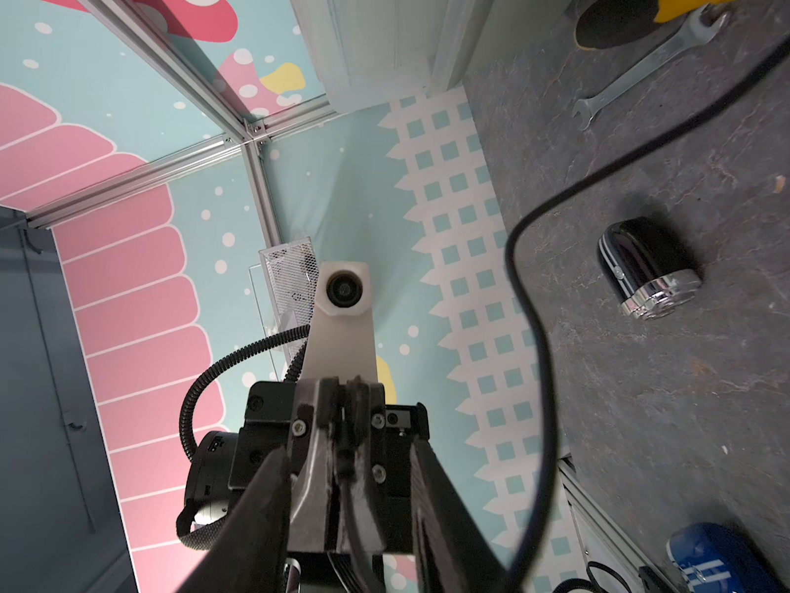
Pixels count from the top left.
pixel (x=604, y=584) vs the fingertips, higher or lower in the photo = Lower
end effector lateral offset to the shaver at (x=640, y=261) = Right: 21.4 centimetres
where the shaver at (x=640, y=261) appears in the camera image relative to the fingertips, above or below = Above
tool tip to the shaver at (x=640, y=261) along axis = 16.5 centimetres
